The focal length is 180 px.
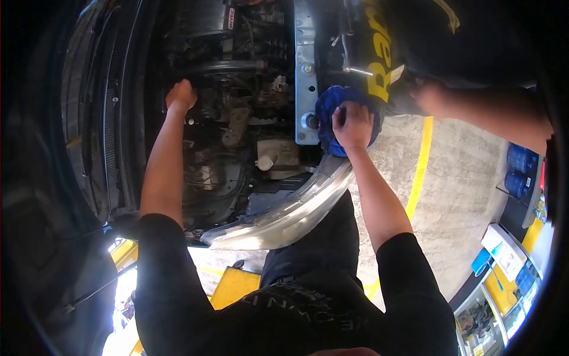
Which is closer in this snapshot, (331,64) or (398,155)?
(331,64)

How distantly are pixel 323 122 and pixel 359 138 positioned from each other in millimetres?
100

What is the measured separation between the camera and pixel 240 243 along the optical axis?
1.710ft

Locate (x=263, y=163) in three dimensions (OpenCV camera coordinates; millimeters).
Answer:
(-50, -51, 530)

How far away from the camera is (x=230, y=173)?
0.691m

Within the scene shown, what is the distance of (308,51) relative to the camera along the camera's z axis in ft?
1.281

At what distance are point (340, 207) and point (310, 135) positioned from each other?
359 mm

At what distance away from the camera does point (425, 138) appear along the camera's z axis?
105.6cm

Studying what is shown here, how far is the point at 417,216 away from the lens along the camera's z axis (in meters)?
1.274

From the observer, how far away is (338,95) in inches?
16.57

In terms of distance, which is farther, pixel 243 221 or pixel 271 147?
pixel 271 147

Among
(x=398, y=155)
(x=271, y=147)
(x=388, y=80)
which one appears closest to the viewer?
(x=388, y=80)

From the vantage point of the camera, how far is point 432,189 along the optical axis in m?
1.185

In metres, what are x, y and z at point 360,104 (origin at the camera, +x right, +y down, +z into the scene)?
(0.198, -0.192, 0.395)

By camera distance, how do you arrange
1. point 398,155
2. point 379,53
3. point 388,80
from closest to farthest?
1. point 379,53
2. point 388,80
3. point 398,155

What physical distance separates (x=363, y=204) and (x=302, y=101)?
0.293m

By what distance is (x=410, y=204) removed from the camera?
4.123 ft

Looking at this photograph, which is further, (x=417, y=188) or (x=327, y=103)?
(x=417, y=188)

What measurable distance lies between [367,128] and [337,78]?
0.154m

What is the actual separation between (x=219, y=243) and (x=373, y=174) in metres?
0.469

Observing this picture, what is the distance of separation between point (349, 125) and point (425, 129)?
119.6 cm

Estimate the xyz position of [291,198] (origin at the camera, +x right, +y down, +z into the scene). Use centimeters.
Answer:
(3.1, 4.4, 48.5)

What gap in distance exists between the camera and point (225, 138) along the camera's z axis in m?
0.611
